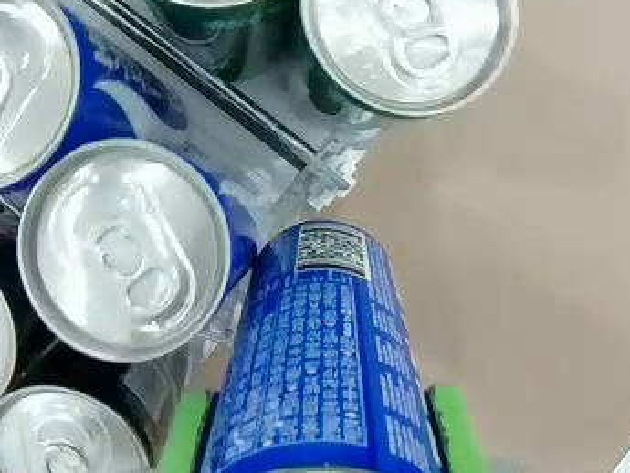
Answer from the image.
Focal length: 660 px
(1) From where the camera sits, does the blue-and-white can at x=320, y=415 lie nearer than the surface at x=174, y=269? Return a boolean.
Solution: true
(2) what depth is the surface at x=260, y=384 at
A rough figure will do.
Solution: 13 cm
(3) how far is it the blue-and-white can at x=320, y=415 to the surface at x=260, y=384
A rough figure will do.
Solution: 2 cm
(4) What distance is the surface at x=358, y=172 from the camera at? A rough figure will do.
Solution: 30 cm
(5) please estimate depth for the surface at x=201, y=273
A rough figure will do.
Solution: 14 cm
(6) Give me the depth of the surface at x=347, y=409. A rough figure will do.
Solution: 11 cm
